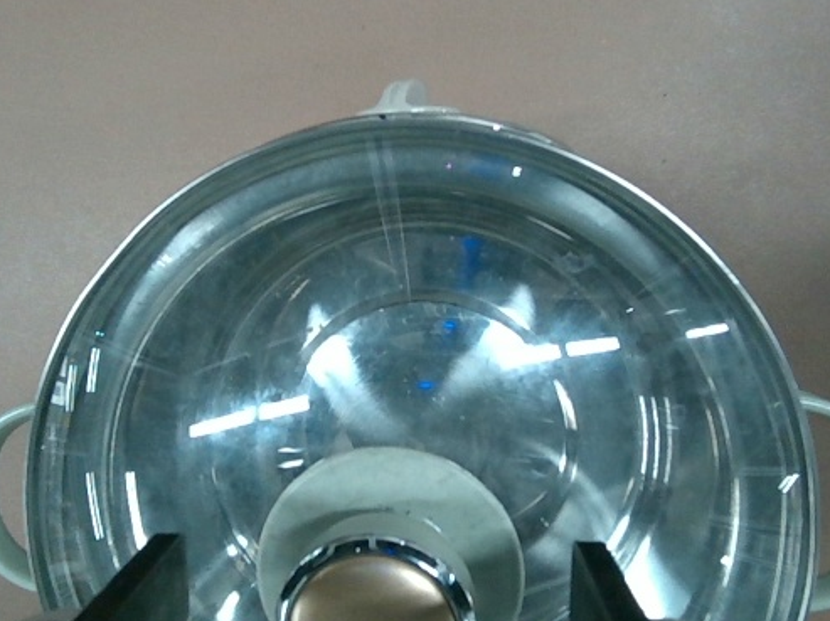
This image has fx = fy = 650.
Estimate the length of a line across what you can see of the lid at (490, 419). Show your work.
Real span ≈ 23.1 cm
Edges: (37, 419), (800, 419)
Span in pixels = 800 - 37 = 763 px
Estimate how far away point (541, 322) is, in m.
0.242
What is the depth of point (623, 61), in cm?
30.6
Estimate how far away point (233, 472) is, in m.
0.244
